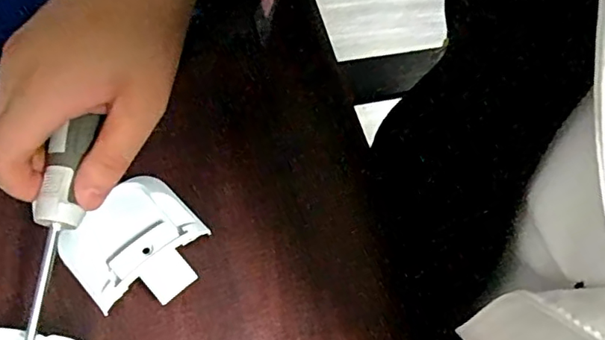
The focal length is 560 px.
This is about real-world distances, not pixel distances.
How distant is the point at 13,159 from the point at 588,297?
0.224m

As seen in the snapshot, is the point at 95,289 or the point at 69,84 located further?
the point at 95,289

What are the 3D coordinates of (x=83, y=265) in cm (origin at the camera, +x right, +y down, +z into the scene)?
(-12.4, 5.4, 31.0)

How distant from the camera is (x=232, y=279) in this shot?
0.322 meters

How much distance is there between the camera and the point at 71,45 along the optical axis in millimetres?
237

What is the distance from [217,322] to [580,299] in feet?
0.654

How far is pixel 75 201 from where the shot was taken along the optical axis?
0.257m

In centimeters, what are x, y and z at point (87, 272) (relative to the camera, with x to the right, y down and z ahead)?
(-12.1, 5.8, 30.8)

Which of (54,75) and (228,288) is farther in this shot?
(228,288)

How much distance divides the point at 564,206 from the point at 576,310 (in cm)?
3.5

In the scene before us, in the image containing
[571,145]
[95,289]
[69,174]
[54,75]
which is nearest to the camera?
[571,145]

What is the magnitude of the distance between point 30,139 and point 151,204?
0.329 ft

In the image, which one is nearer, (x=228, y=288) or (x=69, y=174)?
(x=69, y=174)

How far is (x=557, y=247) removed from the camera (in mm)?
180

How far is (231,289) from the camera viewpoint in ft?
1.046

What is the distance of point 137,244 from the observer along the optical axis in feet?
1.023

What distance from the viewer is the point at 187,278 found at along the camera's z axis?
0.995ft

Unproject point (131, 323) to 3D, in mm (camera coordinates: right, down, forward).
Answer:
(-94, 85, 303)

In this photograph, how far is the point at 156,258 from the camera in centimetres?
30.5

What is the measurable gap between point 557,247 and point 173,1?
7.82 inches

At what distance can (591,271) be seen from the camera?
0.560 feet

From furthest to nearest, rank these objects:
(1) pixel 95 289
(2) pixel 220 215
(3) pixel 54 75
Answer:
(2) pixel 220 215
(1) pixel 95 289
(3) pixel 54 75

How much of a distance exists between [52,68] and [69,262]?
0.127 meters
